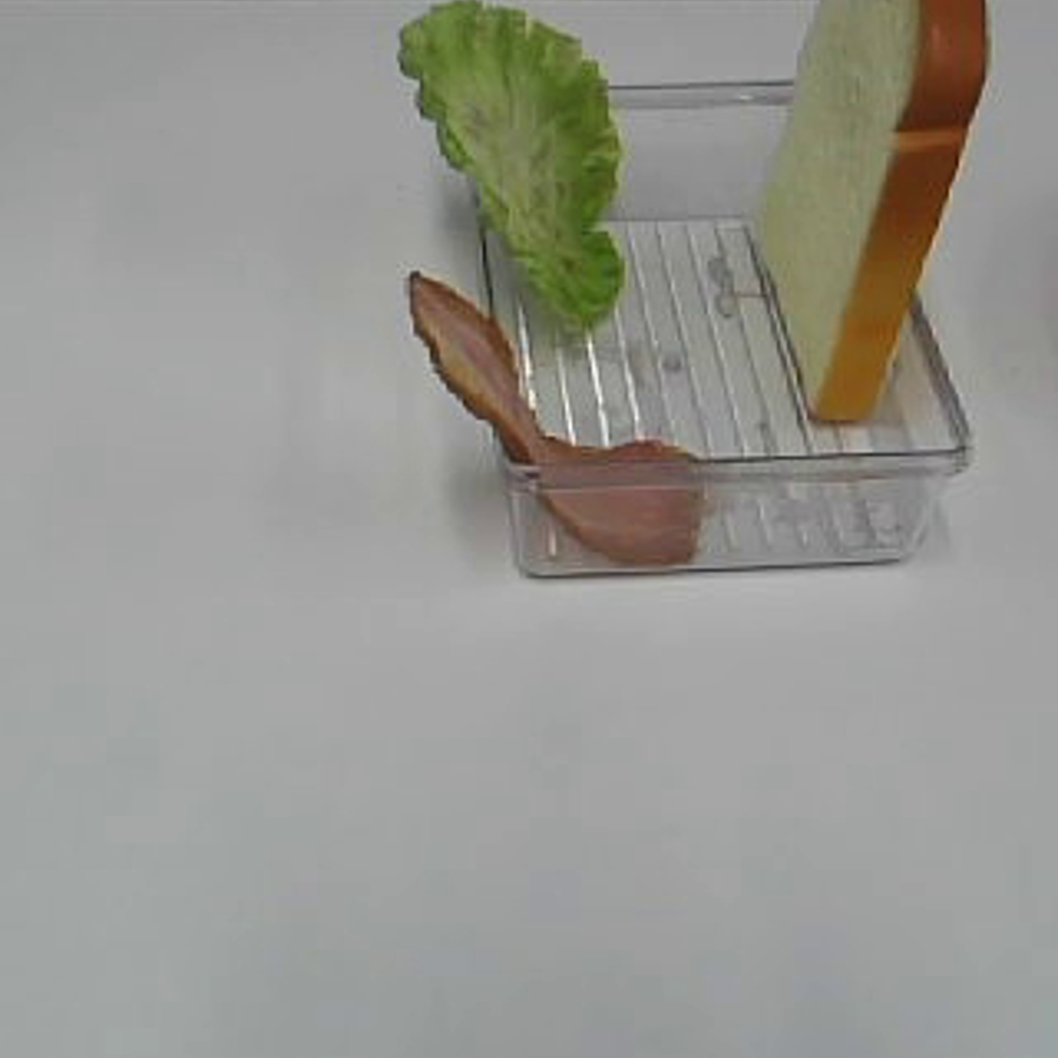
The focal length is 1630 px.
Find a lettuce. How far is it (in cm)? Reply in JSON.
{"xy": [510, 90], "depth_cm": 55.1}
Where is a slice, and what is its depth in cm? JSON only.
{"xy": [894, 54], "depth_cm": 45.8}
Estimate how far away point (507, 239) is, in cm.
52.7
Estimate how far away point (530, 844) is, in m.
0.42
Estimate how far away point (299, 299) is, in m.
0.56
